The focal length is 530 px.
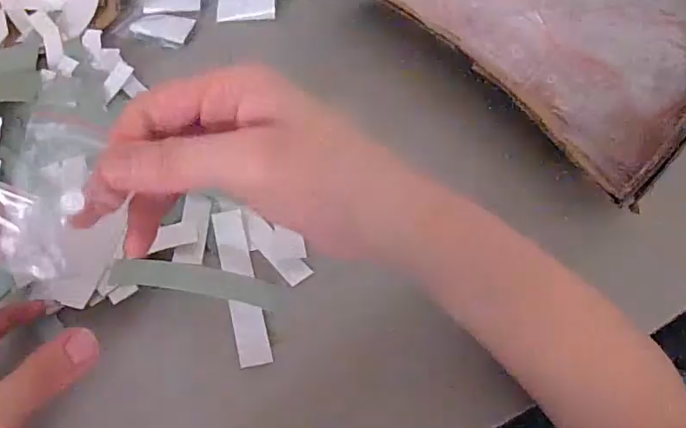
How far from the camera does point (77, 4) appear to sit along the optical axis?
44.1 cm

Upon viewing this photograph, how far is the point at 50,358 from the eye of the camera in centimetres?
21.2

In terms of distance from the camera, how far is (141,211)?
0.233 metres

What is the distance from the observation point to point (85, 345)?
22.1 centimetres

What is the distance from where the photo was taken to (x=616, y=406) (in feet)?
0.799

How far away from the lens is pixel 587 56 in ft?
1.269
